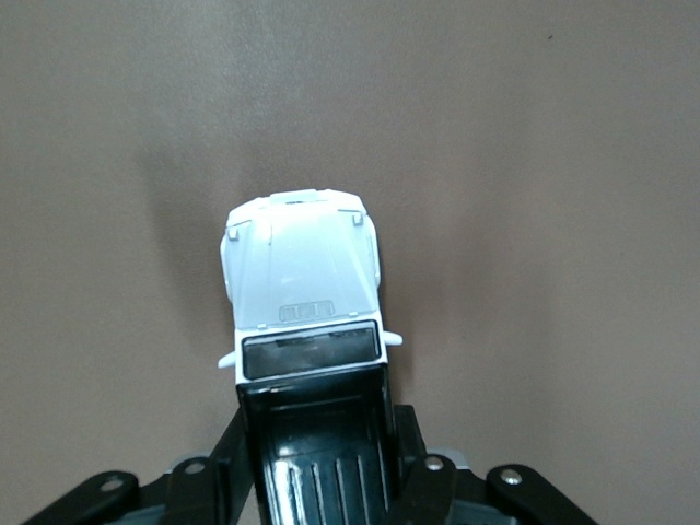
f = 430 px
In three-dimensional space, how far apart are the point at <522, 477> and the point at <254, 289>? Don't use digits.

three inches

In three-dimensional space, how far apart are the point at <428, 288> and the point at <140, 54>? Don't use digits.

five inches

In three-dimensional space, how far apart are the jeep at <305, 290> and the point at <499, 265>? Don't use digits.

three inches

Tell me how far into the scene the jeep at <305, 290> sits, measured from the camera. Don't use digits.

five inches

